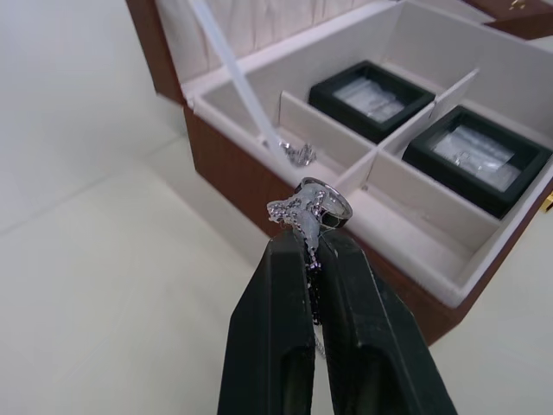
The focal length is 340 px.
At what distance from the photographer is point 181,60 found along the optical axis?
200mm

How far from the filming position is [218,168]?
0.656ft

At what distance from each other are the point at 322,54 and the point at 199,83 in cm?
9.7

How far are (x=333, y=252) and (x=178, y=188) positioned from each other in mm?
167

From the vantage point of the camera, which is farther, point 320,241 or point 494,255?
point 494,255

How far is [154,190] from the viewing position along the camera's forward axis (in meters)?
0.224

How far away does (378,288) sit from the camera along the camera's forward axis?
0.230ft

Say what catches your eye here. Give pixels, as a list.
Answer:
- thin silver chain (281,210)

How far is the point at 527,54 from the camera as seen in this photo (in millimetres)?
236

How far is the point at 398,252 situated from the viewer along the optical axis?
12.7 centimetres

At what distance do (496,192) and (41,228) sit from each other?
0.872 ft

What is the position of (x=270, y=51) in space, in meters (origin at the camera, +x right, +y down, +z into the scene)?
(-0.004, -0.106, 0.236)

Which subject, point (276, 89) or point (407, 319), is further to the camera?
point (276, 89)

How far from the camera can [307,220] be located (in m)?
0.098

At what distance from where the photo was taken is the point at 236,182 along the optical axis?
0.635ft

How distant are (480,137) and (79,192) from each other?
27.5 centimetres

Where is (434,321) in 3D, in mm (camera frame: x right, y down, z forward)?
(60, 44, 130)

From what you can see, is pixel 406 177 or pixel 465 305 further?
pixel 406 177
